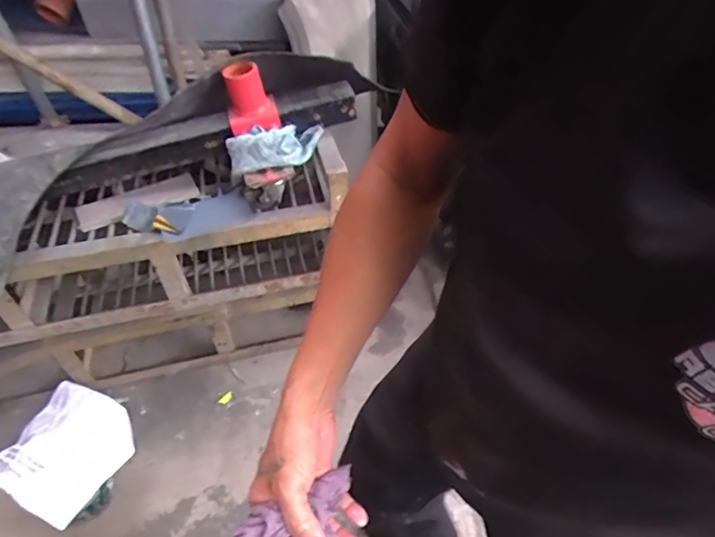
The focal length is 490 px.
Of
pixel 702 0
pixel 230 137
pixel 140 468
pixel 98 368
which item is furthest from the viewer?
pixel 98 368

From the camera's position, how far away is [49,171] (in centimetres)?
112.3

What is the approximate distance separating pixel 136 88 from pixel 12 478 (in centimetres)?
133.0

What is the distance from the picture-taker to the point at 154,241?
3.838ft

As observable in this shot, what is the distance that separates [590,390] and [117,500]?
4.286 ft

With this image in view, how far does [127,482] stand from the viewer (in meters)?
1.25

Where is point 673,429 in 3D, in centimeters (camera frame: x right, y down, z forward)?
(14.6, 7.4, 22.9)

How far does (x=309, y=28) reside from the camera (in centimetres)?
160.3

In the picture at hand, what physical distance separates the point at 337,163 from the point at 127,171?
50.0 cm

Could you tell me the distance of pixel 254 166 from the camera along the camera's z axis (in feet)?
3.80

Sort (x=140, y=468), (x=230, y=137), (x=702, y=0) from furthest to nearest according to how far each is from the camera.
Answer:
(x=140, y=468)
(x=230, y=137)
(x=702, y=0)

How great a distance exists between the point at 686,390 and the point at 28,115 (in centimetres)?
238.2

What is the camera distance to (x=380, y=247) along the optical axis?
17.46 inches

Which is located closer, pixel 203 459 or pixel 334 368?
pixel 334 368

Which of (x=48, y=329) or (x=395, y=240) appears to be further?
(x=48, y=329)

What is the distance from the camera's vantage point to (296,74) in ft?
4.00

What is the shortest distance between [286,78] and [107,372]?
0.97 metres

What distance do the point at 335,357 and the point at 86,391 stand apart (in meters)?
1.11

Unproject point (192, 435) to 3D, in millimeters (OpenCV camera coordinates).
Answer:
(-444, 448, 1327)

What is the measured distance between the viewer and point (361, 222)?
0.43 meters

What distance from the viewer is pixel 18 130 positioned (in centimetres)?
171.0

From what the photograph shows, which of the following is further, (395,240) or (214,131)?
(214,131)

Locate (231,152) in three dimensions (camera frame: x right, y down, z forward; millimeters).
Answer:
(-300, -275, 1176)
